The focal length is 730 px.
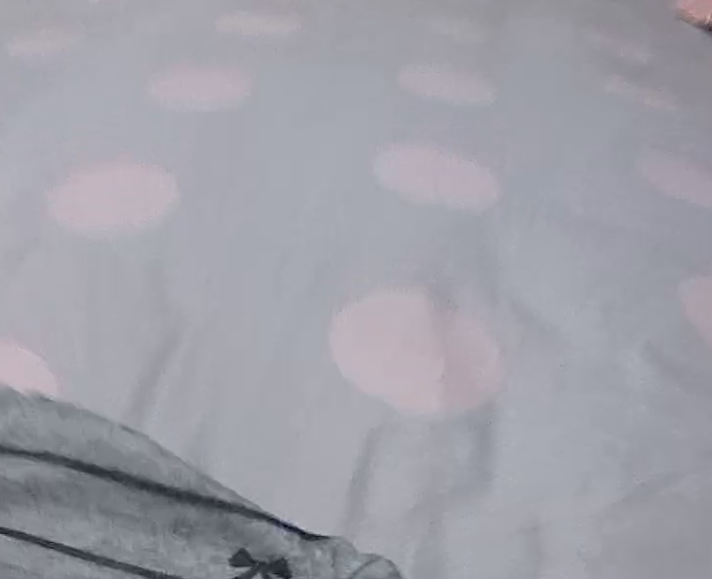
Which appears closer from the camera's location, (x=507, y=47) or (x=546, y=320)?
(x=546, y=320)

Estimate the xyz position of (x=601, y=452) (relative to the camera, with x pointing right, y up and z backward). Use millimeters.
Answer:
(91, -60, -255)

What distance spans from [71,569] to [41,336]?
0.124m

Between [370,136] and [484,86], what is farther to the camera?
[484,86]

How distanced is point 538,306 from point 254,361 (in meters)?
0.130

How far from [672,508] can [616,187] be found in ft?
0.788

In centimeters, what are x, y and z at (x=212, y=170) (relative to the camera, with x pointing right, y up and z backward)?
(-7.9, 6.6, -38.8)

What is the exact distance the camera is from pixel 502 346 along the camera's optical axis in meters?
0.297

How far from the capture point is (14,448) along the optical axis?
20.2cm

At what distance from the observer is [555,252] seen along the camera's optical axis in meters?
0.356

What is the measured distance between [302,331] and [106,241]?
0.113 meters

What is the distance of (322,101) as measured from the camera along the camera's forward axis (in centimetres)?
46.9

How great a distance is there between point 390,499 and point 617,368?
0.400ft

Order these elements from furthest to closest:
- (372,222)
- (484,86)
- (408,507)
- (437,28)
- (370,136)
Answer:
(437,28) > (484,86) > (370,136) > (372,222) > (408,507)

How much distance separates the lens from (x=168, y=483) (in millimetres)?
195

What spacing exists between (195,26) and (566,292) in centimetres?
40.6

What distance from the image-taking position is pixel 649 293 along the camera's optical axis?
339 mm

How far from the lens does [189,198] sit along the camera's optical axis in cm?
36.5

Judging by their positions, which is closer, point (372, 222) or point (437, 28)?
point (372, 222)

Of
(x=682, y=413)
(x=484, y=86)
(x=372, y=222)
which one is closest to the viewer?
(x=682, y=413)

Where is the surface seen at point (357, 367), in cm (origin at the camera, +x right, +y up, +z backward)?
(0.0, -3.0, -28.0)

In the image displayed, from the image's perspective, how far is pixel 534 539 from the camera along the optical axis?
0.730ft

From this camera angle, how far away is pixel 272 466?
238 mm
